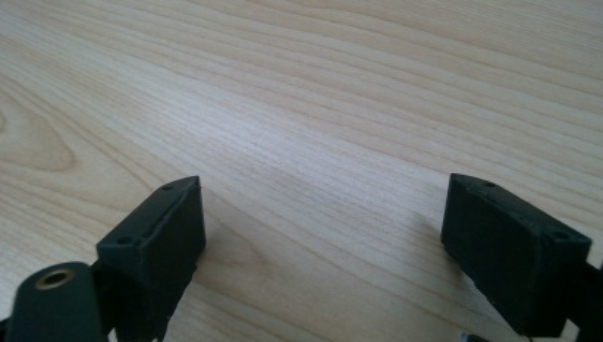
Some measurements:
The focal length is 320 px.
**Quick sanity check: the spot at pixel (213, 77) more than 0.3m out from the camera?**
No.

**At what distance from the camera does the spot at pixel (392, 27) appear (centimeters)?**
Approximately 16.1cm.

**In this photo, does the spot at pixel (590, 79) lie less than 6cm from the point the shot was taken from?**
No.

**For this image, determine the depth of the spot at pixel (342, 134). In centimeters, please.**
Roughly 12.8cm from the viewpoint.

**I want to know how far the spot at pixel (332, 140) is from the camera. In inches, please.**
It's about 5.0in away.

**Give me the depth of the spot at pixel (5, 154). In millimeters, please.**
Around 120mm.

